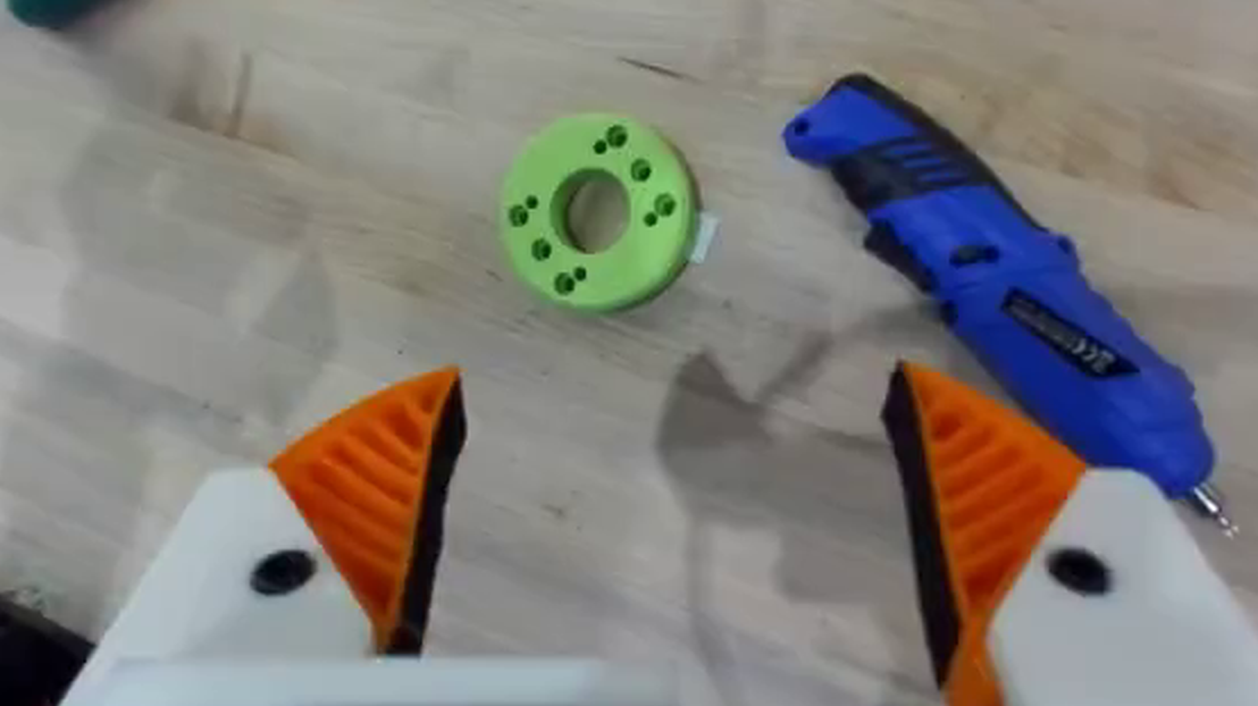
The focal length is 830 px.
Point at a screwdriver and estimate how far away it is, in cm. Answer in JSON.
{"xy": [1002, 296], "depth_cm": 30.6}
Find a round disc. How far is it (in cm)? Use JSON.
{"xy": [593, 209], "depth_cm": 38.9}
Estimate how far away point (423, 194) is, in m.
0.412
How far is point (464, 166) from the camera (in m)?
0.407
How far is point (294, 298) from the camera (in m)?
0.430
